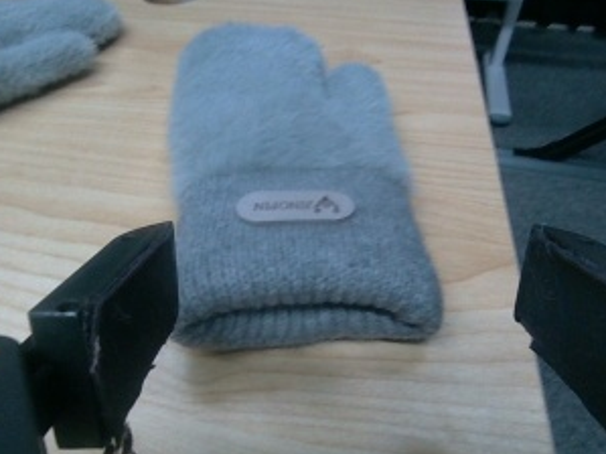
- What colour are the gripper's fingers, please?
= The gripper's fingers are black.
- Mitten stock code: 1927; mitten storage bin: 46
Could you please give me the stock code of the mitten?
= It is 1927.
- Please give distance of the fuzzy ribbed-cuff mitten at pixel (296, 203) from pixel (556, 47). [centimeters] A rough figure will do.
= 211
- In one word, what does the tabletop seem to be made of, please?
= Wood
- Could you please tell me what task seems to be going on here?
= The gripper seems to be positioned to pick up a mitten from the table.
